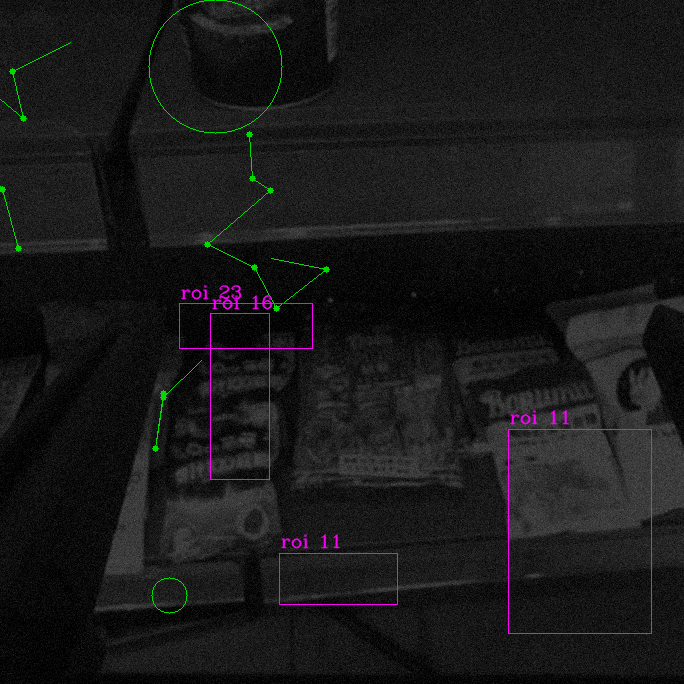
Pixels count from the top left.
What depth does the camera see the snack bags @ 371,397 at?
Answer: 62.0 centimeters
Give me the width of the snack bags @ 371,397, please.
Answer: 15.5 centimeters
